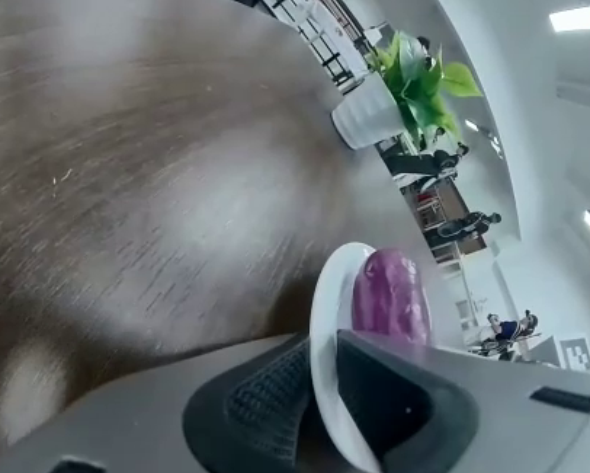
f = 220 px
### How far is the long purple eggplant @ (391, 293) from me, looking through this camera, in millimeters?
Somewhere near 127 mm.

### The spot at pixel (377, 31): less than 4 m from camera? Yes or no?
Yes.

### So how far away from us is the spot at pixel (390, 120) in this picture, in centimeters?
26.9 cm from the camera.

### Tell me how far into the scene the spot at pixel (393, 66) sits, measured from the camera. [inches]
Approximately 9.0 in.

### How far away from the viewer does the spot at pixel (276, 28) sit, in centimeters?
I'd estimate 30.5 cm.

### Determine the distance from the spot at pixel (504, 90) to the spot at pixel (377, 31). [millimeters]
About 2269 mm, straight-line.

